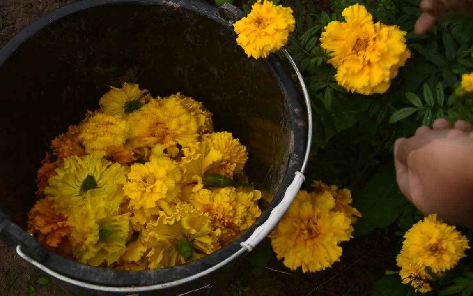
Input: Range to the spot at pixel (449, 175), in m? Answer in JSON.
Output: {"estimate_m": 0.50}
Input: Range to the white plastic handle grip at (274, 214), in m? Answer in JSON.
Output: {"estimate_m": 0.57}
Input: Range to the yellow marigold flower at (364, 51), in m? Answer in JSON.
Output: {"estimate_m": 0.61}
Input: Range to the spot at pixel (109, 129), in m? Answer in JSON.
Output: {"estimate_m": 0.75}
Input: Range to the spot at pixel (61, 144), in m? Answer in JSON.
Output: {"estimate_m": 0.77}
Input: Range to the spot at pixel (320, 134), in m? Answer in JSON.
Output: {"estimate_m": 0.71}
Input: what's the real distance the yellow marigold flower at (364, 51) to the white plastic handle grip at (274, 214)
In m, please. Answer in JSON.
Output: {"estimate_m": 0.18}
